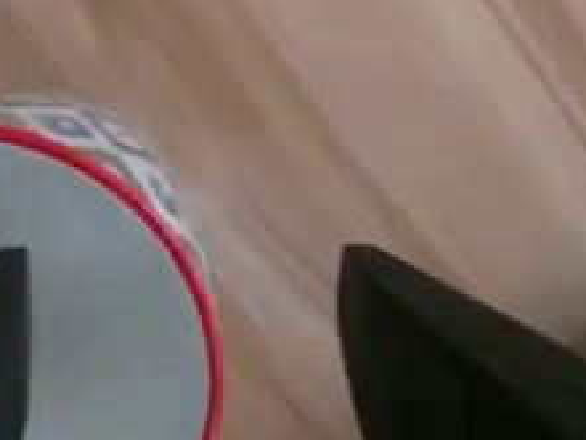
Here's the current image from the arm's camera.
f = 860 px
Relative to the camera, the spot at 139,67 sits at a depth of 23 centimeters.
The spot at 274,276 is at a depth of 25 centimeters.
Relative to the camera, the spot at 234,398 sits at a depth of 26 centimeters.
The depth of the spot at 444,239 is 25 centimeters.
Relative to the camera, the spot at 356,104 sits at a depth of 24 centimeters.
